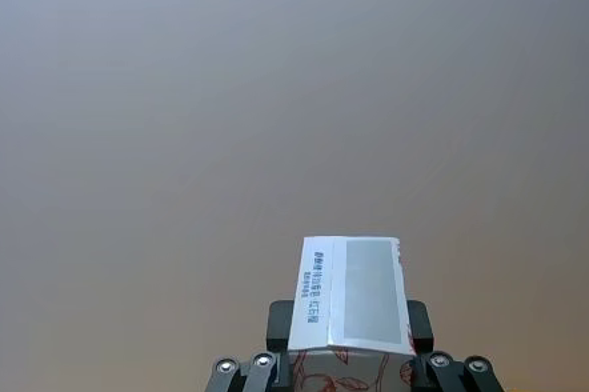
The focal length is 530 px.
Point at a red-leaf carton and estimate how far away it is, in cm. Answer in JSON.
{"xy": [351, 350], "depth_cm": 14.7}
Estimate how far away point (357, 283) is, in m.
0.166
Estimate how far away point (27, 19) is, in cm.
48.7
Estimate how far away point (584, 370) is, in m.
0.407
